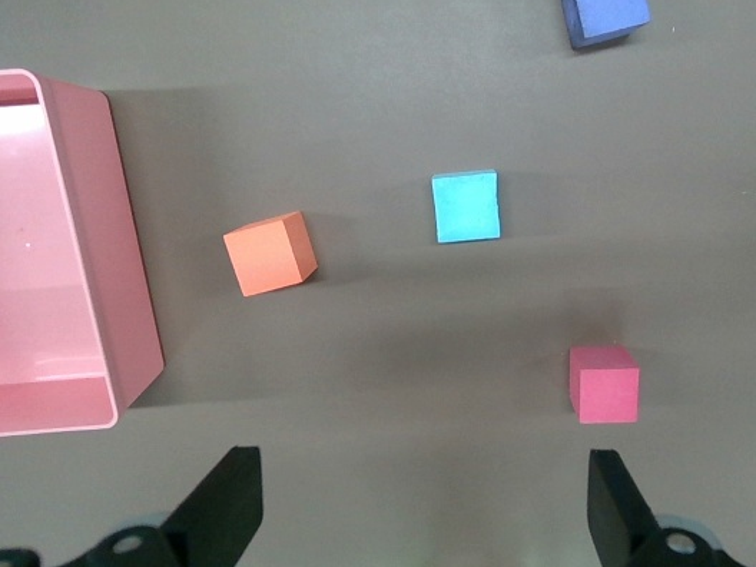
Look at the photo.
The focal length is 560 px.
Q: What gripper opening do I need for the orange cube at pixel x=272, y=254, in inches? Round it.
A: Around 3 in, I'd say.
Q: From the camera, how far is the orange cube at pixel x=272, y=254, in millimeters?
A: It's 519 mm away.
